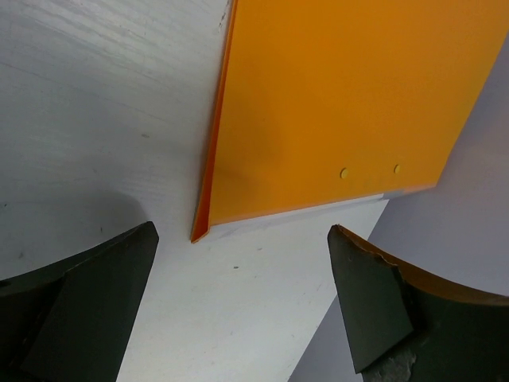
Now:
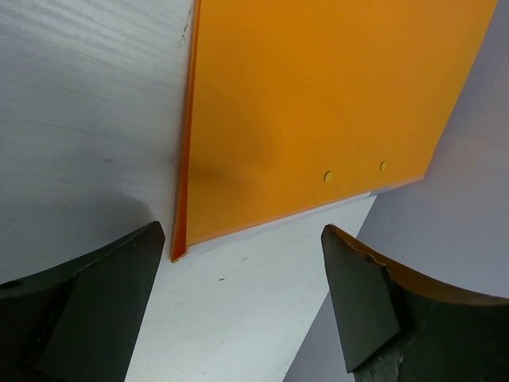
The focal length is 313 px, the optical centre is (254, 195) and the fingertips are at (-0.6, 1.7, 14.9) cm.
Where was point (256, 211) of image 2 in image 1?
[274, 200]
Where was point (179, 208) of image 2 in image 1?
[203, 189]
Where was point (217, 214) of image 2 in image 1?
[238, 198]
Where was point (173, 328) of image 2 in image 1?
[186, 312]
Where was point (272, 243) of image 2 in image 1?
[285, 237]
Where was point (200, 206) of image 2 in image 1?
[222, 189]
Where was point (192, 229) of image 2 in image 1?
[215, 209]
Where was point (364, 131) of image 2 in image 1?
[380, 132]
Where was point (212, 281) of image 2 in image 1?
[227, 268]
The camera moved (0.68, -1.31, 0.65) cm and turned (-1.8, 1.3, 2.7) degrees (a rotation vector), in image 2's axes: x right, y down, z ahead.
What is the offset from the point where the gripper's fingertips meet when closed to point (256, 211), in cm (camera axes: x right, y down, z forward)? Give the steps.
Match in image 1: (274, 200)
Lens distortion: small
Without the rotation = (274, 200) rotated by (1.8, -1.3, -2.7) degrees = (267, 189)
Disparity in y = 189 - 211 = -22 px
Pixels from centre = 189 - 195 = -6 px
Depth = (focal length * move down - pixels from centre * move ahead) / disparity = (313 * (-1.31) - (-6) * 0.65) / (-22) = (-410.03 - (-3.9)) / (-22) = -406.13 / (-22) = 18.5 cm
Right of the camera = (x - centre x) * depth / focal length = (256 - 254) * 18.5 / 313 = 0.1 cm
Down from the camera = (y - centre y) * depth / focal length = (211 - 195) * 18.5 / 313 = 0.9 cm
Offset = (right, down, depth) - fingertips = (0.1, 0.9, 18.5) - (-0.6, 1.7, 14.9) = (0.7, -0.8, 3.6) cm
Between the fingers? no
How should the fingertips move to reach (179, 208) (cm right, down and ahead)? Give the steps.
Match in image 1: (203, 189)
Lens distortion: small
Without the rotation = (203, 189) rotated by (1.8, -1.3, -2.7) degrees = (195, 182)
Disparity in y = 182 - 208 = -26 px
Pixels from centre = 182 - 195 = -13 px
Depth = (focal length * move down - pixels from centre * move ahead) / disparity = (313 * (-1.31) - (-13) * 0.65) / (-26) = (-410.03 - (-8.45)) / (-26) = -401.58 / (-26) = 15.4 cm
Right of the camera = (x - centre x) * depth / focal length = (179 - 254) * 15.4 / 313 = -3.7 cm
Down from the camera = (y - centre y) * depth / focal length = (208 - 195) * 15.4 / 313 = 0.6 cm
Offset = (right, down, depth) - fingertips = (-3.7, 0.6, 15.4) - (-0.6, 1.7, 14.9) = (-3.1, -1.1, 0.5) cm
Between the fingers? maybe
